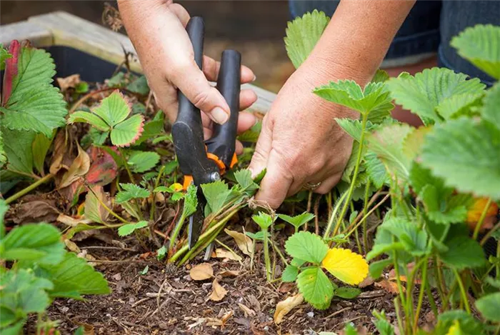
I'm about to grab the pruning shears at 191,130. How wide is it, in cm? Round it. I'd put it at 5 centimeters.
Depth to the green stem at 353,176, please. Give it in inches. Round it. Approximately 30 inches.
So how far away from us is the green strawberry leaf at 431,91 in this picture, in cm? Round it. Estimated at 68 centimeters.
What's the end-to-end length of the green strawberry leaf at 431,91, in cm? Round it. Approximately 6 centimeters.
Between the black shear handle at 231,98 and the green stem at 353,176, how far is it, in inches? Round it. 7 inches or so.
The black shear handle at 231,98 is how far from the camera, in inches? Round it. Depth: 35 inches.
